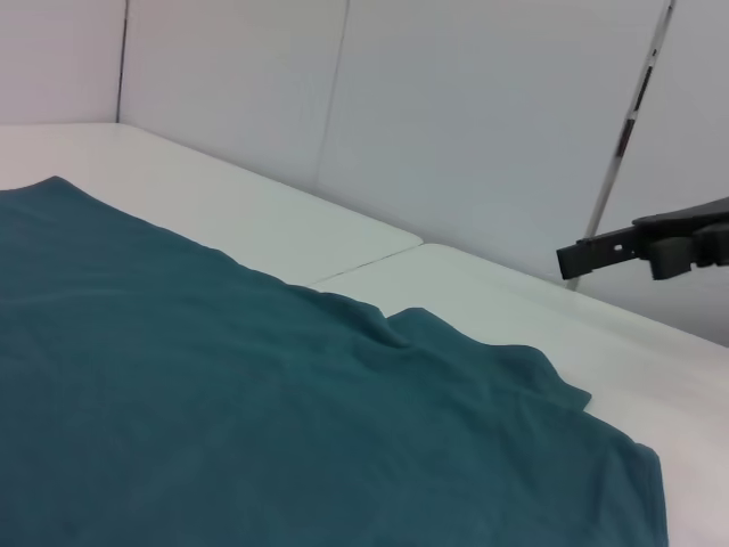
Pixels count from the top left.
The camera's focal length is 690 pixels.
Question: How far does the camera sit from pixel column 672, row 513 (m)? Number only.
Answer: 0.439

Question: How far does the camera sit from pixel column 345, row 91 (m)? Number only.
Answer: 0.927

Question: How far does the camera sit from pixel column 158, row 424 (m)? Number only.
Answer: 0.411

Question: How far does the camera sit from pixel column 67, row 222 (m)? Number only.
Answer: 0.671

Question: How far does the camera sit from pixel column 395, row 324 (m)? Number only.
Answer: 0.597

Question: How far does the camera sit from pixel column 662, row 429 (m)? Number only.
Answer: 0.543

